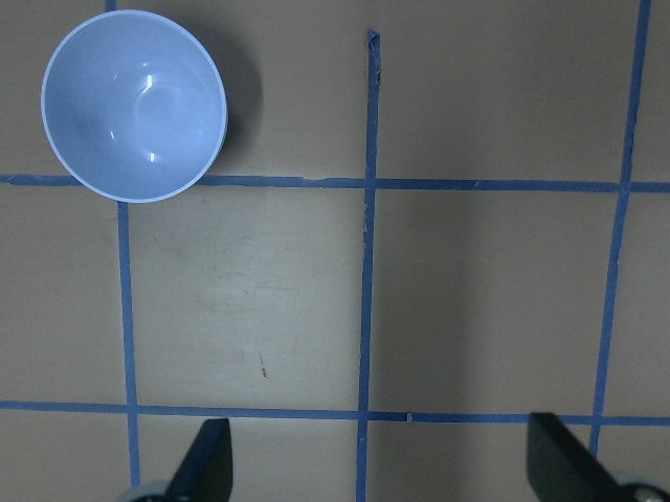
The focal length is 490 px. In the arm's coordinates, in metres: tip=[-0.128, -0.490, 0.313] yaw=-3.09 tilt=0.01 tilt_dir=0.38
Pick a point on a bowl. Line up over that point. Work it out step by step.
Bowl: pixel (136, 109)
Spot straight below the gripper: (357, 272)
Gap right in the picture ≈ -0.202 m
Gap up in the picture ≈ 0.159 m
Picture right, in the arm's axes = (cos(yaw), sin(yaw)) = (cos(-3.09), sin(-3.09)) = (-0.999, -0.052)
Picture up, in the arm's axes = (-sin(yaw), cos(yaw)) = (0.052, -0.999)
Move = gap right * picture right + gap up * picture up = -0.202 * (-0.999, -0.052) + 0.159 * (0.052, -0.999) = (0.210, -0.148) m
Target = tip + move = (-0.128, -0.490) + (0.210, -0.148) = (0.082, -0.638) m
Length of the move = sqrt(0.210^2 + (-0.148)^2) = 0.257 m
Lined up already (within 0.02 m)? 0.257 >= 0.02, so no
